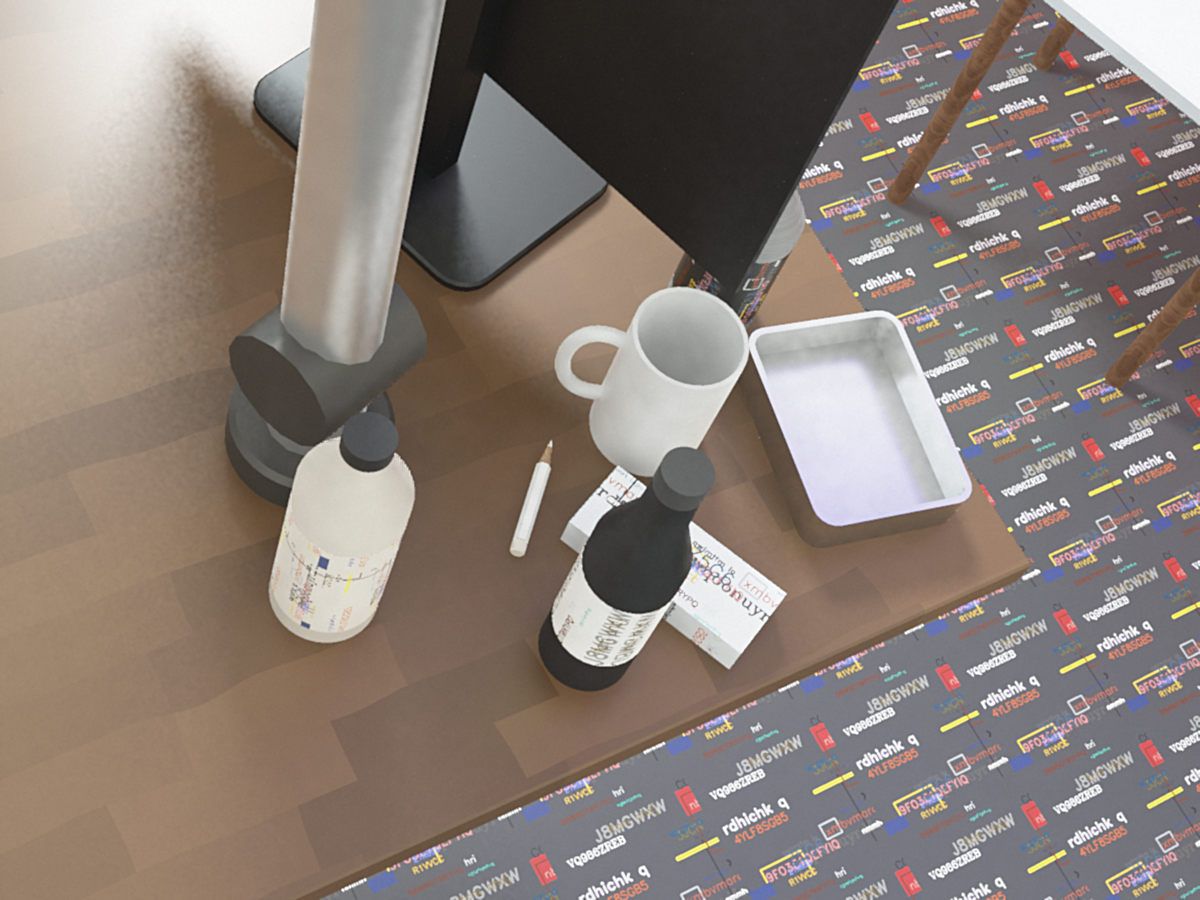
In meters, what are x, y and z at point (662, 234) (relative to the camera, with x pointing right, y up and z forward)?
(0.045, 0.154, 1.419)

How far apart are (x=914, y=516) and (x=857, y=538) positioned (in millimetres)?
40

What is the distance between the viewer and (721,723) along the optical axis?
7.355 feet

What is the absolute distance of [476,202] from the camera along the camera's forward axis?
1.380m

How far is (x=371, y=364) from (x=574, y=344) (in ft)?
0.521

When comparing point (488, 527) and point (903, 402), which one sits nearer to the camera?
point (488, 527)

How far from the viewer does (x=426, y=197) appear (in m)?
1.371

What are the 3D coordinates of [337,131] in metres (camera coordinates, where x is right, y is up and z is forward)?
(-0.128, 0.155, 0.969)

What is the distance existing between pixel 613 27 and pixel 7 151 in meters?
0.422

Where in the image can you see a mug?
[649, 399]

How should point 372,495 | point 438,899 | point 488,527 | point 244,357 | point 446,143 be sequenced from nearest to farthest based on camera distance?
point 372,495 → point 244,357 → point 488,527 → point 446,143 → point 438,899

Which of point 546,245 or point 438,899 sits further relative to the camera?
point 438,899

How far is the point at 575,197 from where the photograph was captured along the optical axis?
140.3 cm

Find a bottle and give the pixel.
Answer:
(342, 531)

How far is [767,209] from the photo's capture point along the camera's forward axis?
120.3 centimetres

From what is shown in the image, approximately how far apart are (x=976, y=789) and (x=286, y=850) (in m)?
1.309

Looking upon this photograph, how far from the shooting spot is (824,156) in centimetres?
269.9

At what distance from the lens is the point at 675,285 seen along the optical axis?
4.502 feet

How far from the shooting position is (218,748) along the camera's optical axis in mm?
1153
